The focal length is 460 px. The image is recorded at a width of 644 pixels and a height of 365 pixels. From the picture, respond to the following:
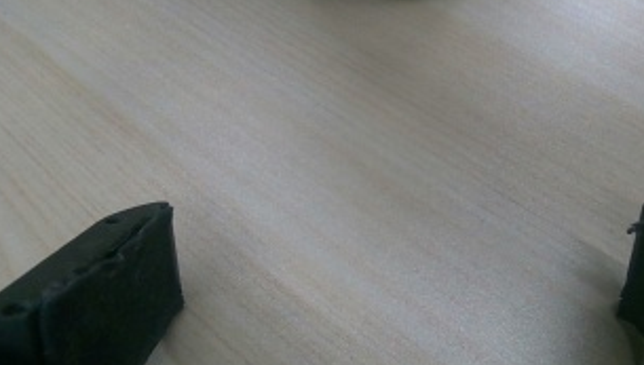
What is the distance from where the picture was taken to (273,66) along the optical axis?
12.6 centimetres

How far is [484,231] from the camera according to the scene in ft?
0.33

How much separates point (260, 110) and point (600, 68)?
9.2cm

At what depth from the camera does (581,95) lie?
4.53 inches

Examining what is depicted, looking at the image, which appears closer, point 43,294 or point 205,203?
point 43,294

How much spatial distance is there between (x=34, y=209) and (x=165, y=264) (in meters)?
0.05

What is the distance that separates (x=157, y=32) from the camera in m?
0.14

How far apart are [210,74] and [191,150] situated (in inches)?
0.94

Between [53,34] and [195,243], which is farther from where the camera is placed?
[53,34]

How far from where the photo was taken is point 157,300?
0.08 m

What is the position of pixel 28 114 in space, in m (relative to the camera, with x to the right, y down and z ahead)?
(-0.076, -0.017, 0.124)

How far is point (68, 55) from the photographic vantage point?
13.3 centimetres

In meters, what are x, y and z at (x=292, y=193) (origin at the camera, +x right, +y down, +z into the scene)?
(-0.007, 0.002, 0.108)

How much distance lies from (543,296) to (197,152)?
8.6cm

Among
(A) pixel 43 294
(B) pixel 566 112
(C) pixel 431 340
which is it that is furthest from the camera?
(B) pixel 566 112

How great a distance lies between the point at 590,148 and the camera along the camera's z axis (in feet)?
0.35

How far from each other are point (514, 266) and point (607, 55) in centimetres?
6.9

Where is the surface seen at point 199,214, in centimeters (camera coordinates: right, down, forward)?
(-2.8, 0.7, 10.8)

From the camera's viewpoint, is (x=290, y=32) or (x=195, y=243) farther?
(x=290, y=32)

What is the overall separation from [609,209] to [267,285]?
0.08 m

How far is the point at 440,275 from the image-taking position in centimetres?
9.7

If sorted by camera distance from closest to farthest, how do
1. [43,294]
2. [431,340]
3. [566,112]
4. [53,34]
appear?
1. [43,294]
2. [431,340]
3. [566,112]
4. [53,34]

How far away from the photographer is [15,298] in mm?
54
